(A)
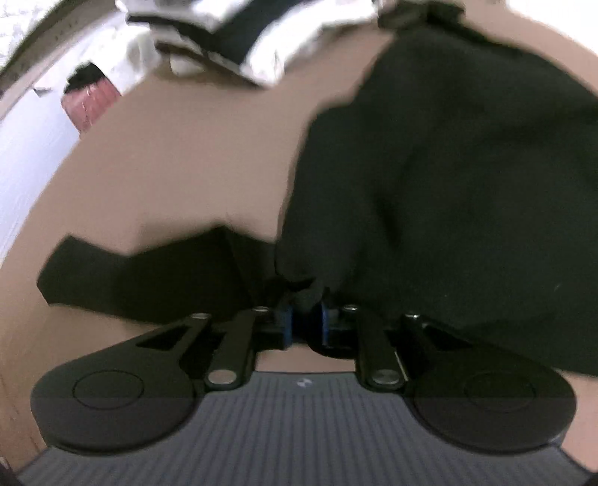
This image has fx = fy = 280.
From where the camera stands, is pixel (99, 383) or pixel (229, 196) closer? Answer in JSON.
{"estimate": "pixel (99, 383)"}

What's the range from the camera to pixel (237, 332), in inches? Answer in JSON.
{"estimate_in": 3.3}

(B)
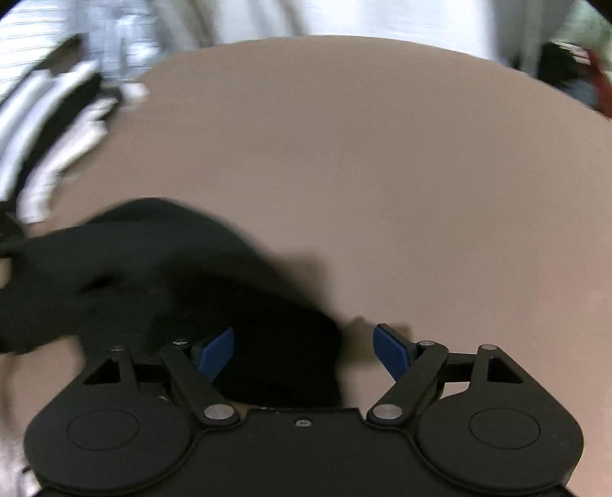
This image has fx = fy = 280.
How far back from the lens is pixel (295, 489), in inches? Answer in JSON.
{"estimate_in": 1.4}

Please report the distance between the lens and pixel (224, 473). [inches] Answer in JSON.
{"estimate_in": 1.5}

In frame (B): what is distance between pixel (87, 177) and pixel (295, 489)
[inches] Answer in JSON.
{"estimate_in": 24.6}

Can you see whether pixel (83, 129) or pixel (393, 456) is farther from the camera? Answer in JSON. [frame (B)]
{"estimate": "pixel (83, 129)"}

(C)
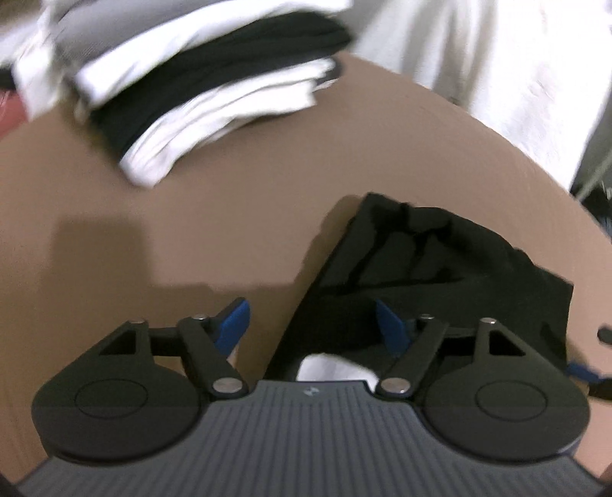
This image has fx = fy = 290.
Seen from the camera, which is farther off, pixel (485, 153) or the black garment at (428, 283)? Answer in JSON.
{"estimate": "pixel (485, 153)"}

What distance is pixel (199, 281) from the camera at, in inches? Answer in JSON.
{"estimate_in": 8.5}

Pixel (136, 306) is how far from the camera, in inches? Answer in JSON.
{"estimate_in": 7.6}

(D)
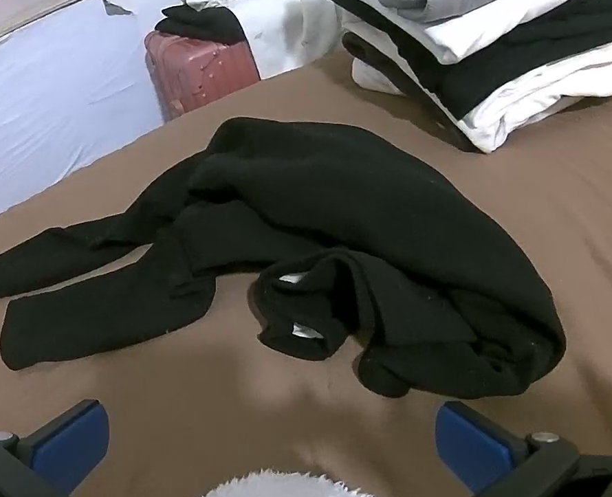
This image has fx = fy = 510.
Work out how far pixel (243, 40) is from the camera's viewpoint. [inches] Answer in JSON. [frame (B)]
{"estimate_in": 28.4}

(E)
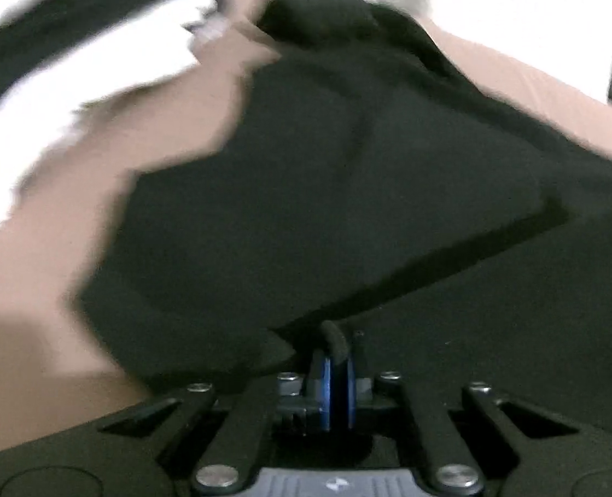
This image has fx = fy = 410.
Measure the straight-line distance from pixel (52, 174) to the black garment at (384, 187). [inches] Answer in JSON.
{"estimate_in": 10.4}

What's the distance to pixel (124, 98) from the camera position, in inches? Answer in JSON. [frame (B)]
{"estimate_in": 17.6}

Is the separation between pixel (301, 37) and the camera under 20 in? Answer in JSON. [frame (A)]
{"estimate": true}

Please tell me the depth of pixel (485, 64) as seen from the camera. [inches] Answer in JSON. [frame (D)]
{"estimate_in": 19.7}

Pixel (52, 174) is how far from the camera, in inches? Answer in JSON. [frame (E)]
{"estimate_in": 11.1}

